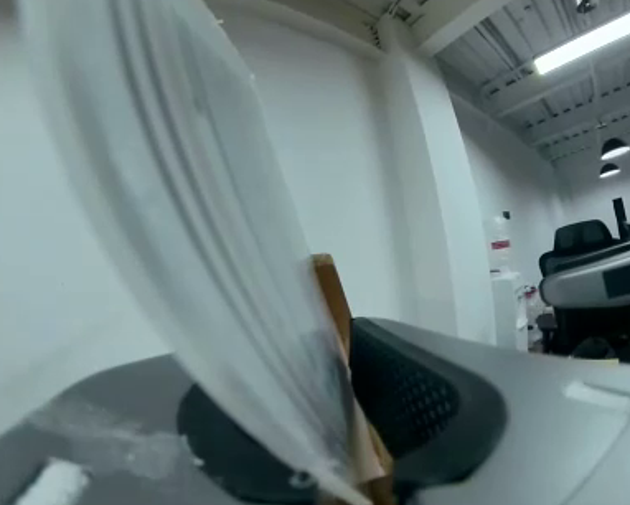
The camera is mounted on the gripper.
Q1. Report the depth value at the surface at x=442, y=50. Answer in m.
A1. 1.68 m

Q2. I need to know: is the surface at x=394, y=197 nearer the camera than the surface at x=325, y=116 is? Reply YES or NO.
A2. NO

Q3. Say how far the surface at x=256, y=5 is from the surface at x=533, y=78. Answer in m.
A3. 3.13 m

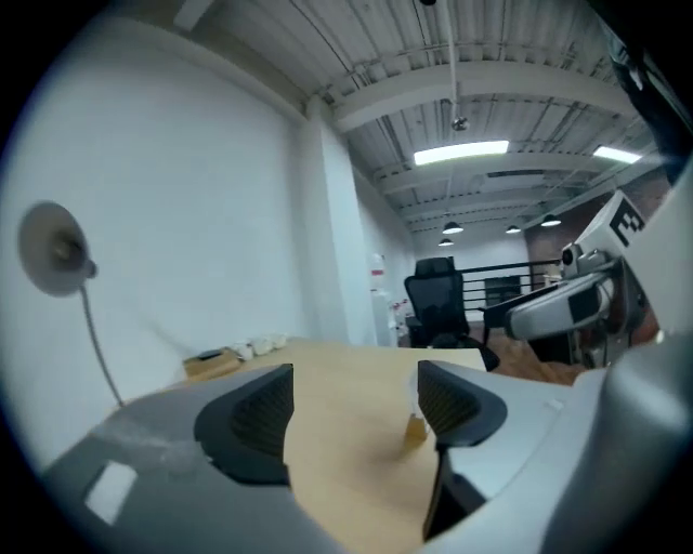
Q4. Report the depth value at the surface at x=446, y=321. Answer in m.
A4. 1.18 m

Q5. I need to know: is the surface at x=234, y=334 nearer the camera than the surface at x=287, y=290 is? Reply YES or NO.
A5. YES

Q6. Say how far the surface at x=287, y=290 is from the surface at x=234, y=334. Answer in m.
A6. 0.42 m

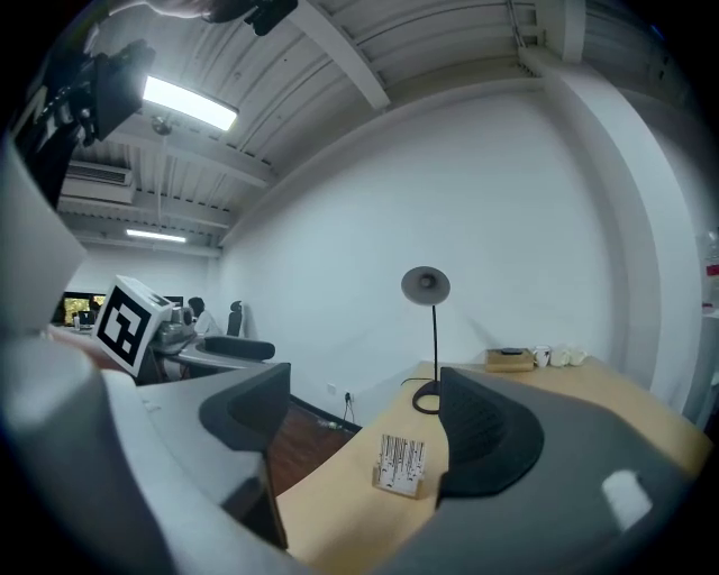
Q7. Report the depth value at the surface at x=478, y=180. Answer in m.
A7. 0.77 m

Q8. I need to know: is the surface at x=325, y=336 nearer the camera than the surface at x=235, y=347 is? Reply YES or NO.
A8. NO

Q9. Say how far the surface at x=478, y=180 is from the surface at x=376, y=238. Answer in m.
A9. 0.72 m

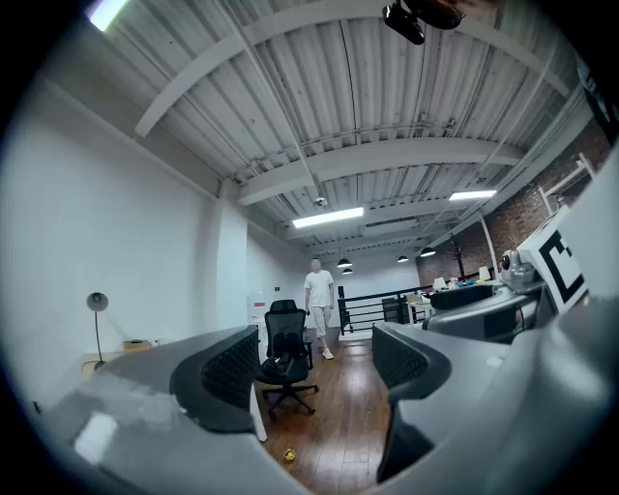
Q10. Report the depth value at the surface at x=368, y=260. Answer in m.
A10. 5.30 m

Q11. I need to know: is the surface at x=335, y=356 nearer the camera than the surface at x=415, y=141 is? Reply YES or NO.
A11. NO

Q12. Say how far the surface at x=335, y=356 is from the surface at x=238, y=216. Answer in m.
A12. 2.82 m

